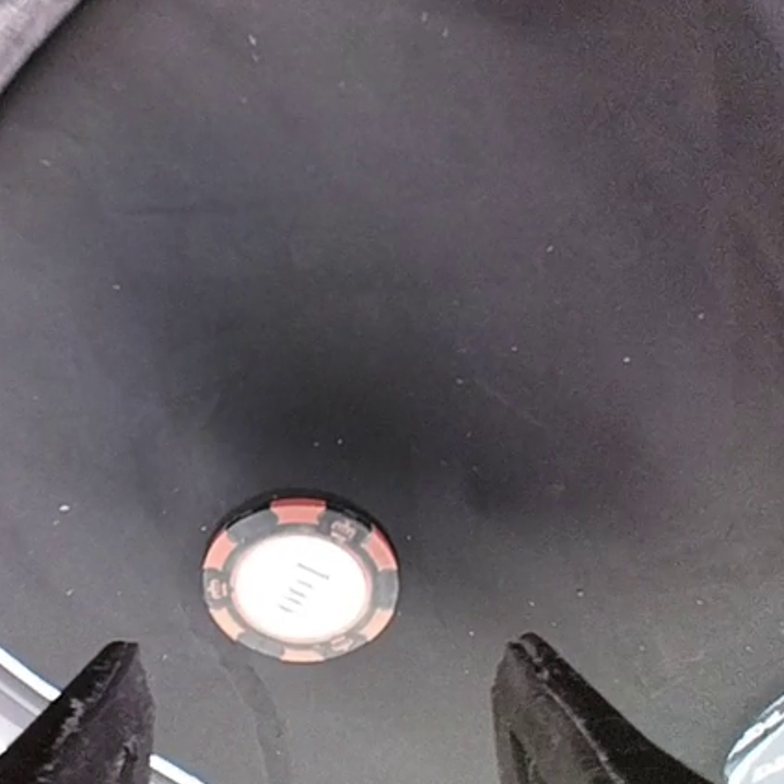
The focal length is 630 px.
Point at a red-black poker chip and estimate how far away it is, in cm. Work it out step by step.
Pixel: (301, 573)
Edges: (204, 579), (397, 579)
Span in pixels = 397 - 204 = 193 px
True span ≈ 3.9 cm
Distance = focal length * true span / span in pixels = 630 * 3.9 / 193 = 12.7 cm
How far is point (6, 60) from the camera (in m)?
0.085
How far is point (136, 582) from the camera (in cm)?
12.2
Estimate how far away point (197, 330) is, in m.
0.109
